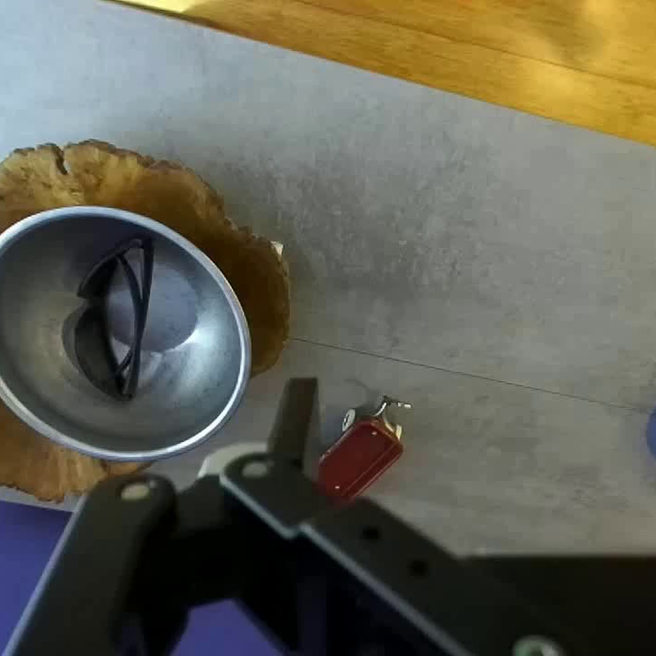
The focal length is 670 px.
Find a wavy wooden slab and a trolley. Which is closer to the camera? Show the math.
Wavy wooden slab: pixel (188, 187), depth ≈ 47.0 cm
Trolley: pixel (363, 455), depth ≈ 58.2 cm
Depths: 47.0 < 58.2
Closer to the camera: wavy wooden slab
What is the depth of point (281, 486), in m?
0.111
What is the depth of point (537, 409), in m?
0.604
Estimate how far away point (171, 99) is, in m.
0.493
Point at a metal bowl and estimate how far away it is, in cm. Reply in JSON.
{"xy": [28, 364], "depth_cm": 51.3}
